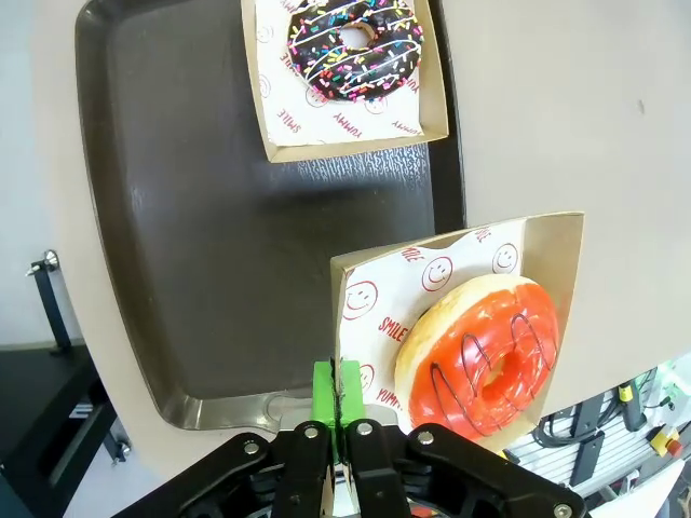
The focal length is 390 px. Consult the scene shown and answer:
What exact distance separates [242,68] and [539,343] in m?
0.272

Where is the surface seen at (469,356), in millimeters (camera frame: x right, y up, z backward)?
(52, -39, -155)

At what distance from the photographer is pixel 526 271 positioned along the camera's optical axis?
7.27 inches

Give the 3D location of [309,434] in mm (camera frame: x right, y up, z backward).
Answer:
(-10, -47, -101)

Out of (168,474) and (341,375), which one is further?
(168,474)

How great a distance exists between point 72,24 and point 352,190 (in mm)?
295

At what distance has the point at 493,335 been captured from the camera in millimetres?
157

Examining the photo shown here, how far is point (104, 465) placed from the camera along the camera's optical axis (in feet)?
4.180

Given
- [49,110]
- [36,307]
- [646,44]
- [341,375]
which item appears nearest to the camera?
[341,375]

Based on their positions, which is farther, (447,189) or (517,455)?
(517,455)

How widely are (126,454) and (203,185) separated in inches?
59.89

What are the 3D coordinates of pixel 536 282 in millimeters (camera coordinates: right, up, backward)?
(98, -9, -183)

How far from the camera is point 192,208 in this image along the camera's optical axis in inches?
11.48

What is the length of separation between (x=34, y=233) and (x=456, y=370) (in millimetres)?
1403

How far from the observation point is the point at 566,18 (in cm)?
28.2

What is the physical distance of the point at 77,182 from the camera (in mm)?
275

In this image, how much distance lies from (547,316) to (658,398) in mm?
794

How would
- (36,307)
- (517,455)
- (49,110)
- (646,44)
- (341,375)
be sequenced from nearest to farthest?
1. (341,375)
2. (49,110)
3. (646,44)
4. (517,455)
5. (36,307)

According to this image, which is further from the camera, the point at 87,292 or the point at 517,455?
the point at 517,455

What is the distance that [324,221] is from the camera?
30.7 centimetres

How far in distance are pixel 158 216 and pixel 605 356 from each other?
0.508 m

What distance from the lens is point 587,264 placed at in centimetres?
35.6

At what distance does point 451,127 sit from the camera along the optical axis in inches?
10.90
